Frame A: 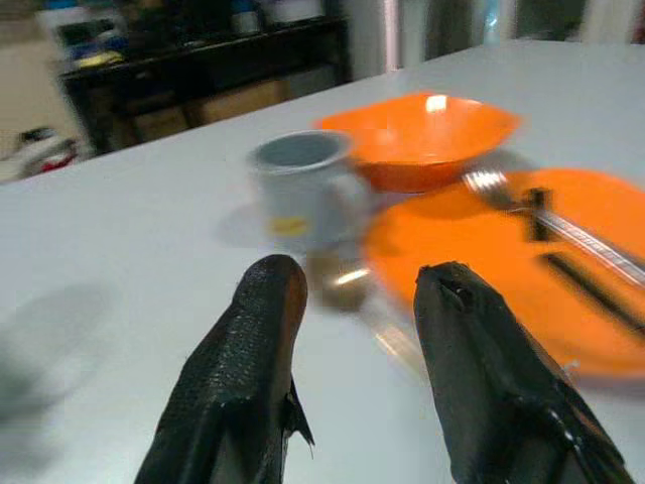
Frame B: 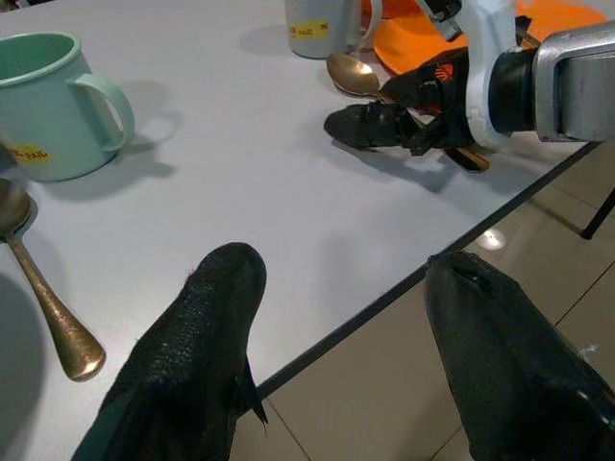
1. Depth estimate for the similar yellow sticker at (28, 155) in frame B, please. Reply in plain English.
From the lens, the similar yellow sticker at (28, 155) in frame B is about 27.1 centimetres away.
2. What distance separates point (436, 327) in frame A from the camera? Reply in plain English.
As far as I can tell, point (436, 327) in frame A is 8.9 centimetres from the camera.
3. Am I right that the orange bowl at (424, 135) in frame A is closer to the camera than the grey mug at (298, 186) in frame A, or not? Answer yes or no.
No.
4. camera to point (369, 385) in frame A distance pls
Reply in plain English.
As far as I can tell, point (369, 385) in frame A is 23.5 centimetres from the camera.
